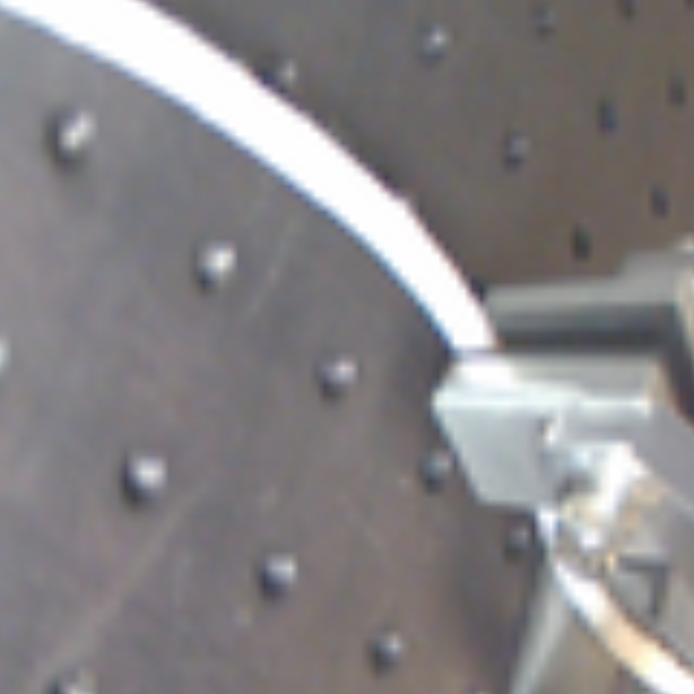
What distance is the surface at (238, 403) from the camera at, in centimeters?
The surface at (238, 403) is at a depth of 12.7 centimeters.

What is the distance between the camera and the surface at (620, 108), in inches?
The distance between the lens and the surface at (620, 108) is 7.7 inches.

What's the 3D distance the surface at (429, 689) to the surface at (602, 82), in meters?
The vector from the surface at (429, 689) to the surface at (602, 82) has a length of 0.103 meters.

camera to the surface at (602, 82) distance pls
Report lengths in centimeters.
The surface at (602, 82) appears at a camera distance of 19.1 centimeters.

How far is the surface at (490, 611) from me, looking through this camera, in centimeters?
The depth of the surface at (490, 611) is 16.1 centimeters.

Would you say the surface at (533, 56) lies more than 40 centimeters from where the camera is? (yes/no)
no

